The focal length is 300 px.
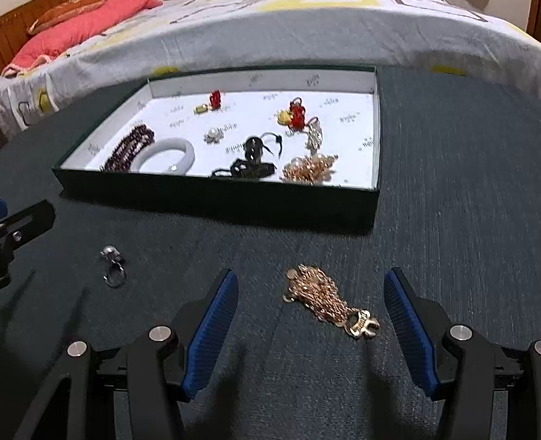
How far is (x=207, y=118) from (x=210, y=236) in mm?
176

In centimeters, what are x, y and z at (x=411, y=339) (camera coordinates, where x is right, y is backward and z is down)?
(4.2, -8.1, 3.8)

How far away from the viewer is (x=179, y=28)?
20.84 inches

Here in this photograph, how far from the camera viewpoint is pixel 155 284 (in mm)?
194

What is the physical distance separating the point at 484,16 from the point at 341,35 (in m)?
0.42

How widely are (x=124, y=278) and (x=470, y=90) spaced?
1.575 ft

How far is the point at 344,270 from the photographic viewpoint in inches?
7.08

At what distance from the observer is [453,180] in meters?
0.22

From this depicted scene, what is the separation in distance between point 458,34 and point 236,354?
56.8cm

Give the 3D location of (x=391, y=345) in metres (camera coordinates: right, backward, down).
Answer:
(0.063, -0.142, 0.069)

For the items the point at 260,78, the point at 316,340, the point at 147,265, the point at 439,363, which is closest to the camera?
the point at 439,363

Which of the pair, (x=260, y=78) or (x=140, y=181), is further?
(x=260, y=78)

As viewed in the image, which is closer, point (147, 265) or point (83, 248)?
point (147, 265)

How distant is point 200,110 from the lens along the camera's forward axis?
344 millimetres

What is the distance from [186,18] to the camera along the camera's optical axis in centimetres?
64.6

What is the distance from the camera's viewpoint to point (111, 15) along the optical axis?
1086 millimetres

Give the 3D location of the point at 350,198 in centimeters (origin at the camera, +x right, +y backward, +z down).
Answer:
(4.9, -18.0, -1.3)

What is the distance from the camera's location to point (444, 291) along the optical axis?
0.512 feet

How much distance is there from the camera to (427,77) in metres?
0.38

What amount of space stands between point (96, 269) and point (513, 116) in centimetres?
48.5

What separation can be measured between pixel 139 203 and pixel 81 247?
0.07 m

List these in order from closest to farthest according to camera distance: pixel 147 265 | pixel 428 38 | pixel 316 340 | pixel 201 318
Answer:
1. pixel 201 318
2. pixel 316 340
3. pixel 147 265
4. pixel 428 38

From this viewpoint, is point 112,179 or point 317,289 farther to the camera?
point 112,179
